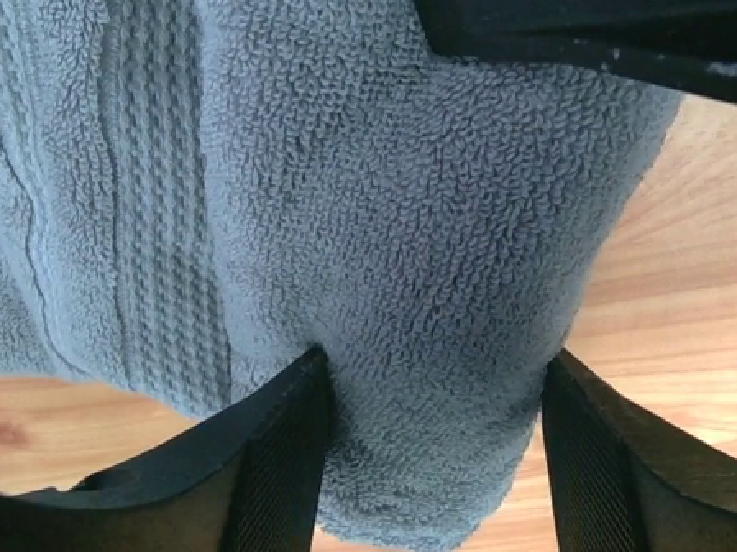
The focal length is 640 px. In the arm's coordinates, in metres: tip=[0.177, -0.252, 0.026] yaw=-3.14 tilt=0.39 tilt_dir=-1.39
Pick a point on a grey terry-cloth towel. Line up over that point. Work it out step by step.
Grey terry-cloth towel: at (197, 161)
Spot straight below the gripper: (436, 365)
Gap right in the image ≈ -0.049 m
Gap up in the image ≈ 0.047 m
Image right, in the arm's axes = (cos(yaw), sin(yaw)) = (cos(-3.14), sin(-3.14)) = (-1.000, -0.002)
Image up, in the arm's axes = (-sin(yaw), cos(yaw)) = (0.002, -1.000)
Move = gap right * image right + gap up * image up = -0.049 * (-1.000, -0.002) + 0.047 * (0.002, -1.000) = (0.049, -0.047) m
Goal = tip + move = (0.177, -0.252) + (0.049, -0.047) = (0.226, -0.299) m
Length of the move = sqrt(0.049^2 + (-0.047)^2) = 0.068 m
Lined up to begin with (within 0.02 m)? 0.068 >= 0.02, so no
